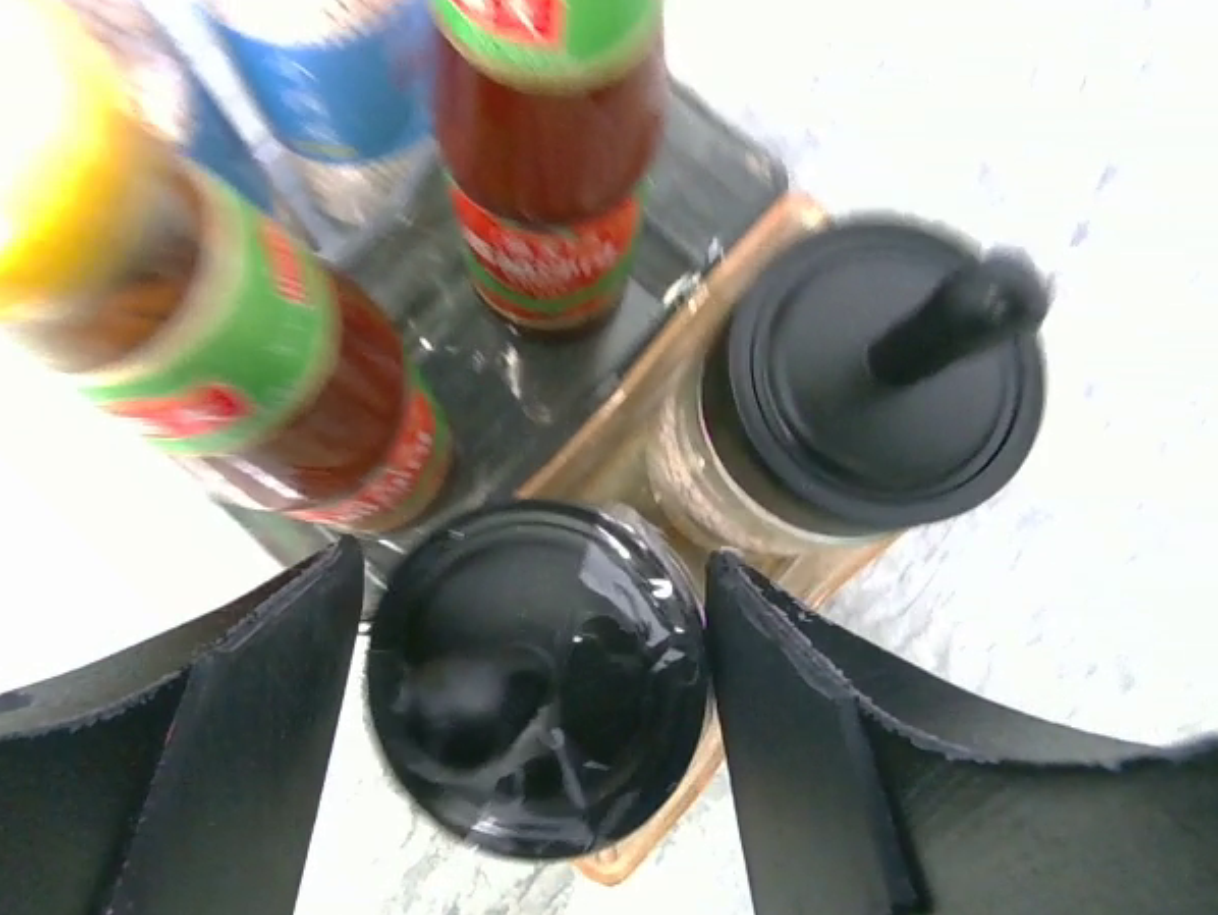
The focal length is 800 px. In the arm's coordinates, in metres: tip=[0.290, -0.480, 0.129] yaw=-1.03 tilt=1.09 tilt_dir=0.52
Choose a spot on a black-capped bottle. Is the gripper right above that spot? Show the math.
Black-capped bottle: at (536, 681)
Going straight down, the gripper lands at: (531, 566)
Offset right in the image ~ 0.001 m
Offset up in the image ~ -0.020 m
Image right, in the arm's axes = (cos(yaw), sin(yaw)) = (cos(-1.03), sin(-1.03)) = (0.515, -0.857)
Image up, in the arm's axes = (-sin(yaw), cos(yaw)) = (0.857, 0.515)
Move = offset right * image right + offset up * image up = 0.001 * (0.515, -0.857) + (-0.020) * (0.857, 0.515) = (-0.017, -0.011) m
Goal = tip + move = (0.290, -0.480) + (-0.017, -0.011) = (0.273, -0.491) m
Length of the move = sqrt((-0.017)**2 + (-0.011)**2) = 0.02025 m
Lined up (within 0.02 m)? 0.02025 >= 0.02, so no
